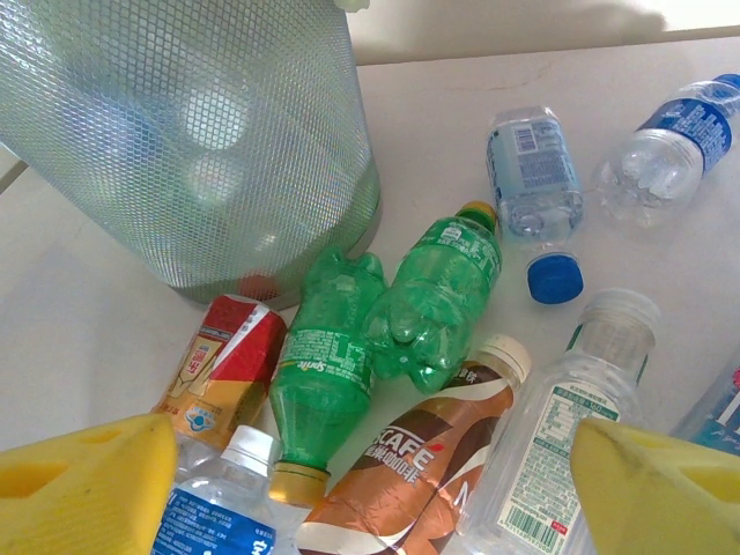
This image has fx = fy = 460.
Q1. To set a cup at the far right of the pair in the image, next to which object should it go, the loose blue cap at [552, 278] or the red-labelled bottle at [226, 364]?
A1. The loose blue cap.

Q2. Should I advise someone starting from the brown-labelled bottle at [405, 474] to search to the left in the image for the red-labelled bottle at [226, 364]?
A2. Yes.

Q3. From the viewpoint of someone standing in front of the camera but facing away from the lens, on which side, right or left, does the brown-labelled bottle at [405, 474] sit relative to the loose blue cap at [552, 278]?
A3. Left.

